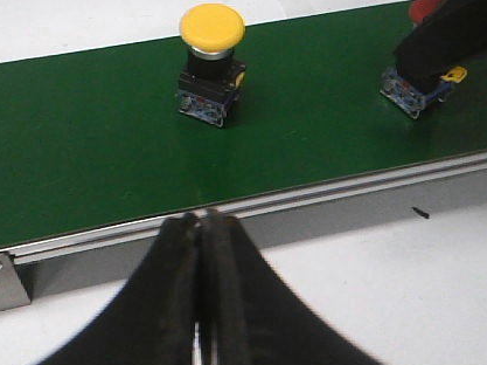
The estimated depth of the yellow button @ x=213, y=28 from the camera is 0.323 m.
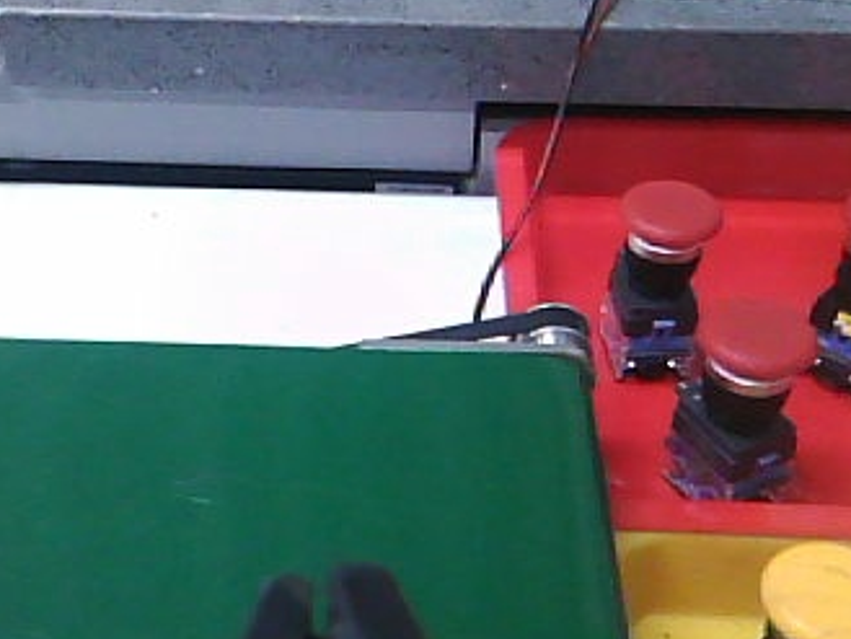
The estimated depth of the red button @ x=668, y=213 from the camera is 0.471 m.
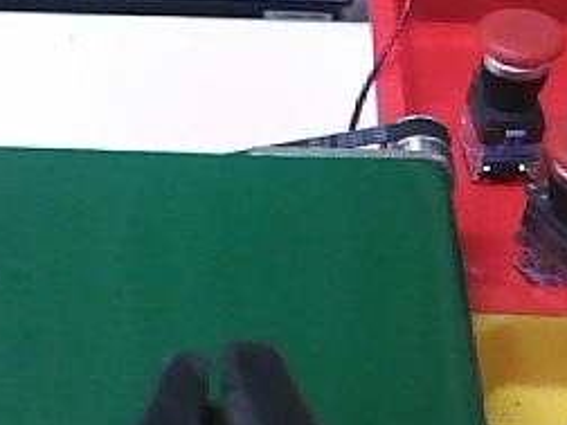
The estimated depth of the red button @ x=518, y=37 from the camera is 0.471 m.
